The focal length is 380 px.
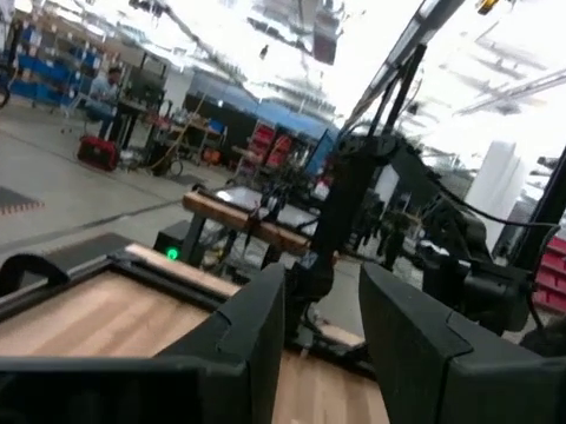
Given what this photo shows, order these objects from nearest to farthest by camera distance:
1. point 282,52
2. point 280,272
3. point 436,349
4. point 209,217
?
1. point 436,349
2. point 280,272
3. point 209,217
4. point 282,52

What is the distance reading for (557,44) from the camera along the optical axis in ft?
10.335

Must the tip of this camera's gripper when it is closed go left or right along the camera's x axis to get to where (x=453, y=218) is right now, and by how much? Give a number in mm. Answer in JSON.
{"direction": "right", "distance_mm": 218}

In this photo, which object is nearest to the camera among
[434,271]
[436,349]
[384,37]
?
[436,349]

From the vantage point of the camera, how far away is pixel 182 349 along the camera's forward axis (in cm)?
6.0

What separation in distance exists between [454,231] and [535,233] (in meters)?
0.273

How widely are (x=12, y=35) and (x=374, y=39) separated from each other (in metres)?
3.953

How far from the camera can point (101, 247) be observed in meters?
2.930

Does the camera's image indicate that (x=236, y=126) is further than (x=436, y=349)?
Yes

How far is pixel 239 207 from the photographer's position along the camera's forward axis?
1895 millimetres

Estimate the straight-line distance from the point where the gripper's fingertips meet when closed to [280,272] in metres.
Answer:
0.017

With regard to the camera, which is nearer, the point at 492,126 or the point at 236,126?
the point at 492,126

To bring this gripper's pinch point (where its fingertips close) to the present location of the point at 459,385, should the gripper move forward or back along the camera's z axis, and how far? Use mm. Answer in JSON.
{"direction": "back", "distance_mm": 54}

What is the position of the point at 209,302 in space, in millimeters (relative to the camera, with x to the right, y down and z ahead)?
(-146, 179, 760)

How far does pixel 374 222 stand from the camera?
2.059m

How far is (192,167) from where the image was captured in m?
5.958

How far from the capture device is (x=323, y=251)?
72.2cm

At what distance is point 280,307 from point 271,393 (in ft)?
0.059

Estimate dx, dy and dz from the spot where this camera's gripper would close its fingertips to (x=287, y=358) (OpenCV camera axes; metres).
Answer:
(-0.005, 0.247, 0.581)

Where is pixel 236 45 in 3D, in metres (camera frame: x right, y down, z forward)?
(-0.670, -2.413, 5.542)

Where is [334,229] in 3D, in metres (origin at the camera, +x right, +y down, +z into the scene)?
(0.096, 0.032, 0.714)

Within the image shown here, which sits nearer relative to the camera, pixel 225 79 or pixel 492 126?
pixel 492 126

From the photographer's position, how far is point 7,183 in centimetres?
346.8

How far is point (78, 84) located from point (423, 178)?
615.7 cm

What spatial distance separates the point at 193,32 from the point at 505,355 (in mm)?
6211

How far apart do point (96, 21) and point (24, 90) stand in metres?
1.412

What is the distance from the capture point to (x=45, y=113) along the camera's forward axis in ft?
19.326
